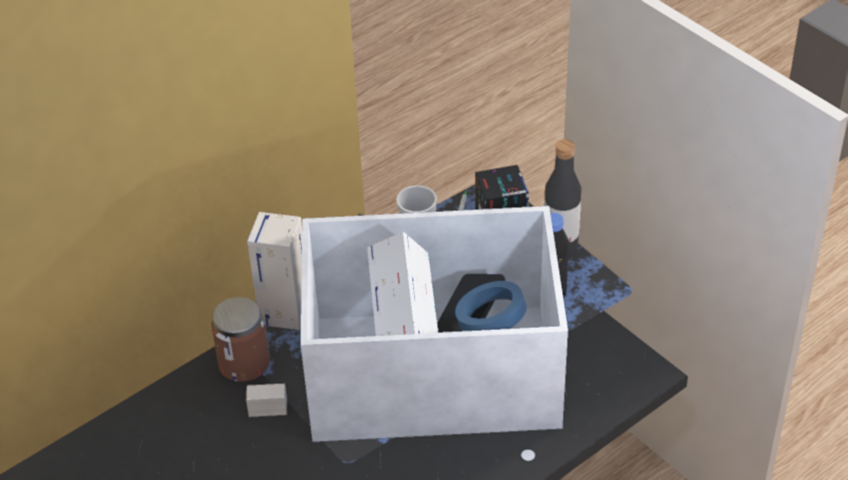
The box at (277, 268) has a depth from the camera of 2.45 metres.
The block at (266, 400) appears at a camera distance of 2.39 metres.
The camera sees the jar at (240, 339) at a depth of 2.39 metres.
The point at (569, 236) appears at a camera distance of 2.60 metres.
